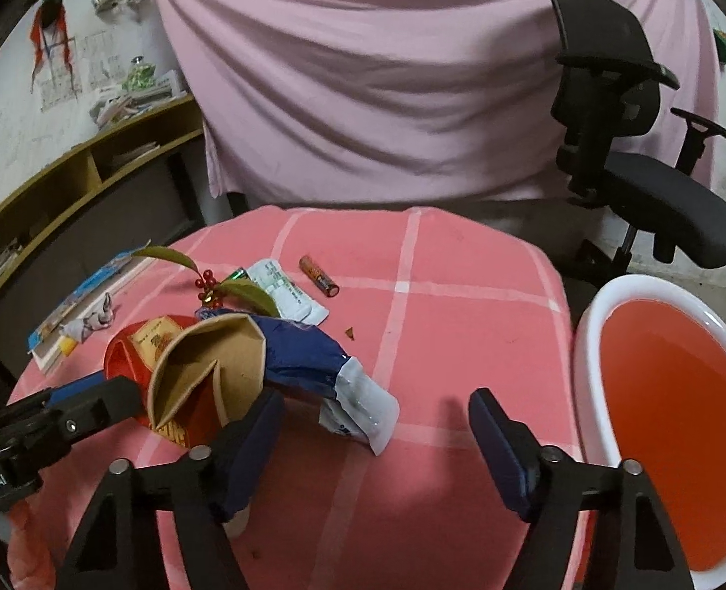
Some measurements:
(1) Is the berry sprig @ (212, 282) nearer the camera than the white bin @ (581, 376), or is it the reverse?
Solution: white bin
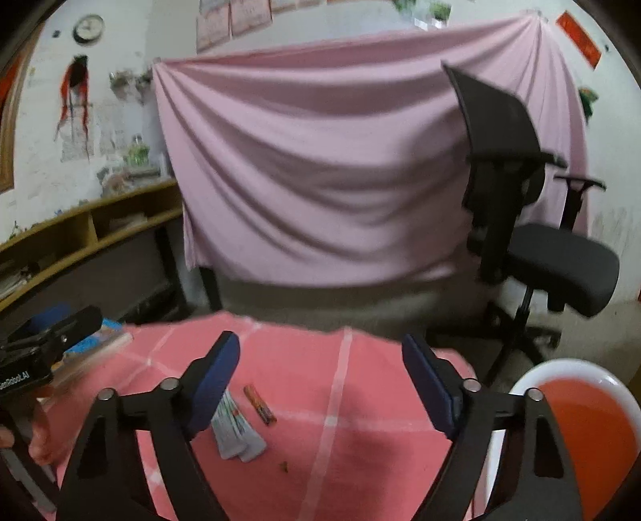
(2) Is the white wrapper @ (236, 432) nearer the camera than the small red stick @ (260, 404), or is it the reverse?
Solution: white wrapper
